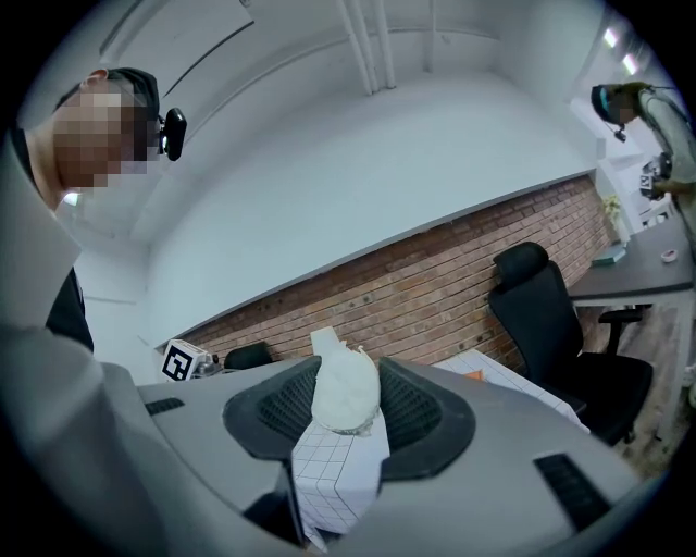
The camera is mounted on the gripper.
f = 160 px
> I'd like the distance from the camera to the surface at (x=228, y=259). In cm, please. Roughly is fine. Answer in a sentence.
In this image, the depth of the surface at (x=228, y=259) is roughly 103cm.
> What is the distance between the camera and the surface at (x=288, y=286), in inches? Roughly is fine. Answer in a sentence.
In this image, the depth of the surface at (x=288, y=286) is roughly 41in.
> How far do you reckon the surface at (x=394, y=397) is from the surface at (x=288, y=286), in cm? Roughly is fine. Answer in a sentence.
The surface at (x=288, y=286) lies at a distance from the surface at (x=394, y=397) of about 104cm.
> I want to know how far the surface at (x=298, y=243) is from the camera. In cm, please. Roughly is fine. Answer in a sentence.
The surface at (x=298, y=243) sits 89cm from the camera.
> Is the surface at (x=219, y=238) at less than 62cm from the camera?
No.
